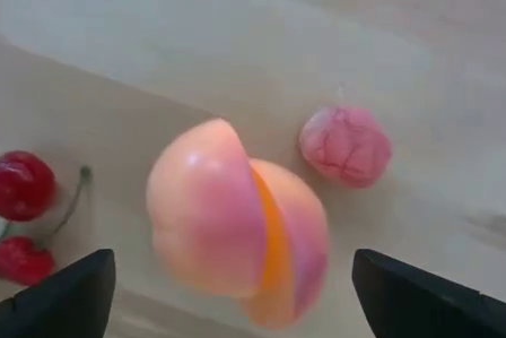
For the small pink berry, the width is 0.029 m.
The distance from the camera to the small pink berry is 0.111 m.
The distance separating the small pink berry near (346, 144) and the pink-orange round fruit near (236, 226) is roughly 0.043 m.
